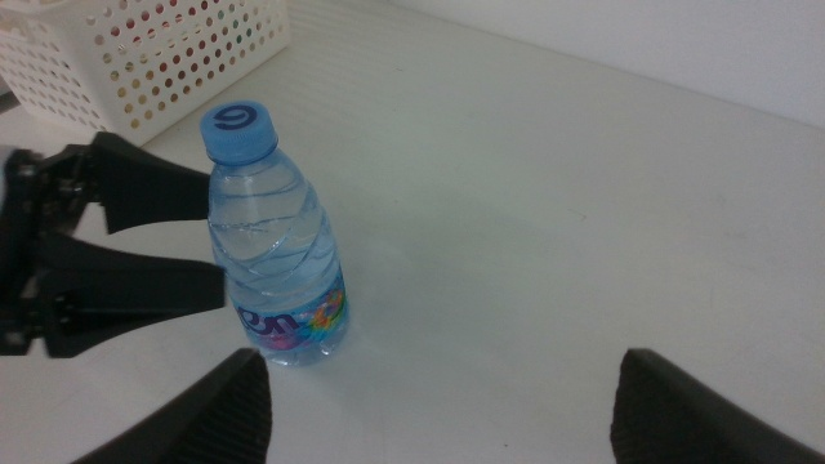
Question: What lateral offset separates the bottle at 273,245 from the gripper's fingertips? (Unit: metres) Reply in plain English.
Answer: It comes to 0.076 m to the left.

